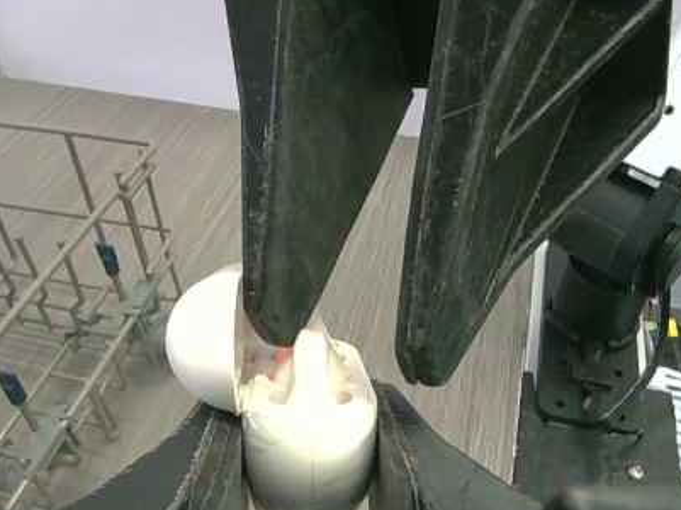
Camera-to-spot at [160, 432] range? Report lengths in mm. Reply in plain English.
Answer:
Looking through the camera, the spot at [160, 432] is about 439 millimetres away.
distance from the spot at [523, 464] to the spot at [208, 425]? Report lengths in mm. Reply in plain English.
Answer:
The spot at [523, 464] and the spot at [208, 425] are 364 millimetres apart.
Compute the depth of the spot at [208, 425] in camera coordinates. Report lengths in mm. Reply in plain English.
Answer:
Seen from the camera, the spot at [208, 425] lies at a depth of 107 millimetres.
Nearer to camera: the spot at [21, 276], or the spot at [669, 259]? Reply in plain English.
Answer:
In this photo, of the spot at [21, 276] and the spot at [669, 259], the one closer to the camera is the spot at [669, 259].
